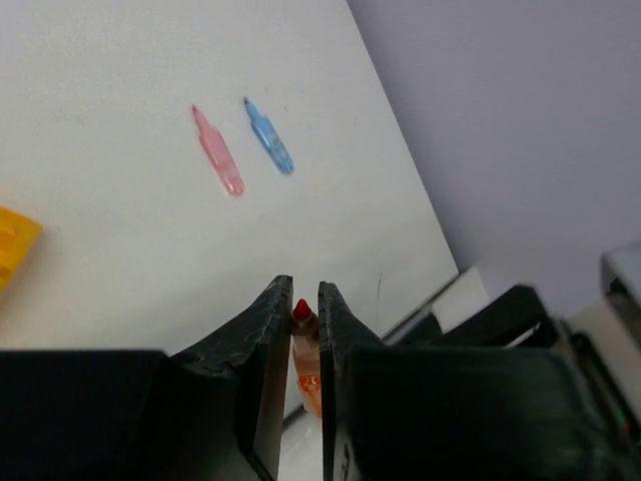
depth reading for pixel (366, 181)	65.3 centimeters
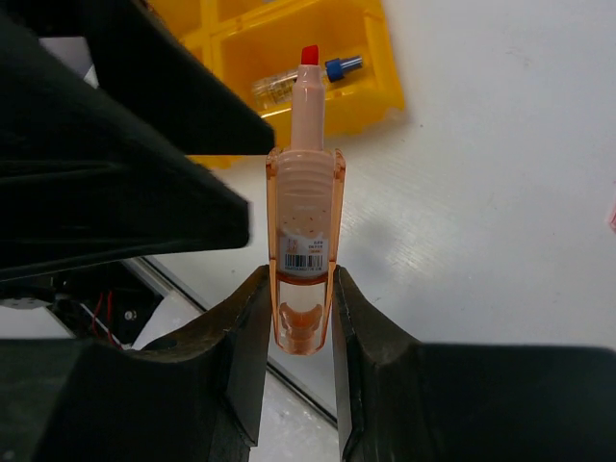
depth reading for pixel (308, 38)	40.4 centimeters
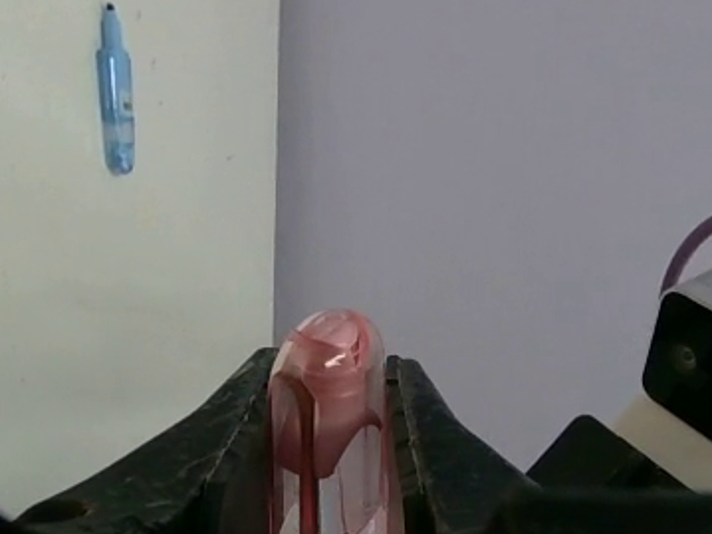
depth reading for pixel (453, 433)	10.1 centimeters
